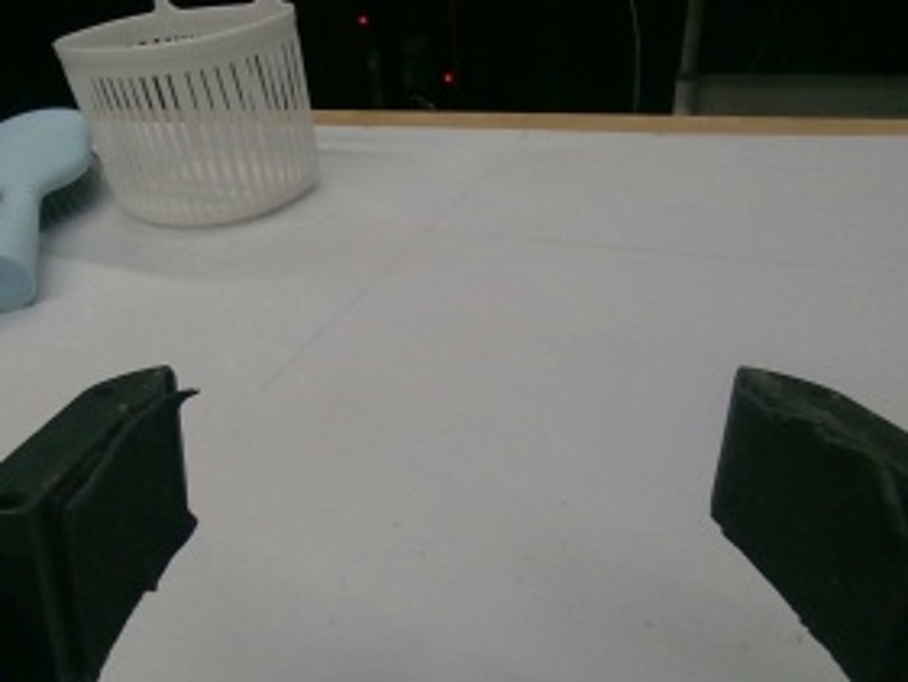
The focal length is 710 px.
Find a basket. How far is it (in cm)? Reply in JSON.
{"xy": [182, 72], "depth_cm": 32.4}
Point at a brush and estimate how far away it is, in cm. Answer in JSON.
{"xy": [33, 172], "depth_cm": 39.6}
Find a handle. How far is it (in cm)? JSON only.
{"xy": [1, 266], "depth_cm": 31.7}
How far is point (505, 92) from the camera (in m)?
1.87
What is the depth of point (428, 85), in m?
2.04
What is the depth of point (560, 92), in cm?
175.0
